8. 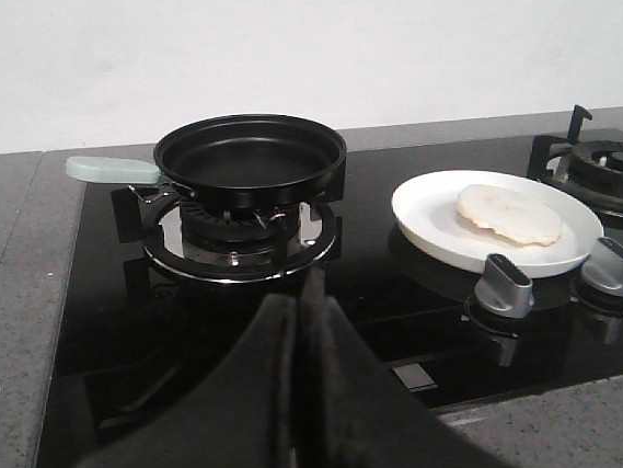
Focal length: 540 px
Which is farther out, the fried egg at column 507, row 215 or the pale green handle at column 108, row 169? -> fried egg
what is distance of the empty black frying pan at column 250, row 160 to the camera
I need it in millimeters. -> 504
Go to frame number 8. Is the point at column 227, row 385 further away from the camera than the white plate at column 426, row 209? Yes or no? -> No
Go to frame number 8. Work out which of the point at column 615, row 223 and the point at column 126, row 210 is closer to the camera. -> point at column 126, row 210
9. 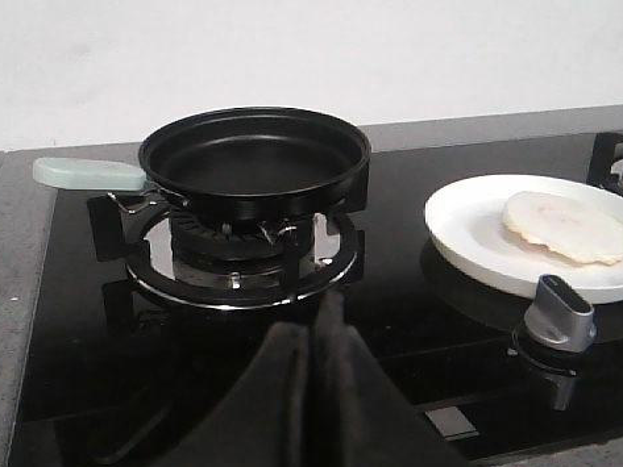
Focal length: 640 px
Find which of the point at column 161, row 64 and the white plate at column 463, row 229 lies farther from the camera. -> point at column 161, row 64
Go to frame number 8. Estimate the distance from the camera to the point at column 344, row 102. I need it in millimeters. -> 773
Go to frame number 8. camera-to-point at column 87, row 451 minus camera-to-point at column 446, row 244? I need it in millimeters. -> -196
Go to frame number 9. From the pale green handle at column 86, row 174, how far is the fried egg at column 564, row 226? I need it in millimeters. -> 351
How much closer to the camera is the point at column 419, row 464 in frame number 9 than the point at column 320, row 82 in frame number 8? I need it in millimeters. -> 677
